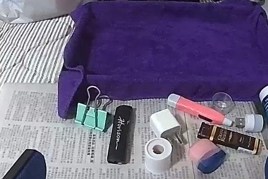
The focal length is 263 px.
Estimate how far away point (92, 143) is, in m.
0.304
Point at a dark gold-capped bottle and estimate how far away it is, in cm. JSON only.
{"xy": [229, 138], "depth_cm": 30.1}
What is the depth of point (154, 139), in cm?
27.7
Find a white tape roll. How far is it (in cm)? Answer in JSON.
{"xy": [159, 155], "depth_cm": 26.3}
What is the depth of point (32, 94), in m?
0.350
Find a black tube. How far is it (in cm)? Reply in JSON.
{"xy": [120, 135], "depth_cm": 30.3}
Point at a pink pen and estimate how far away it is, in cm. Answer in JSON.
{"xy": [197, 109], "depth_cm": 33.0}
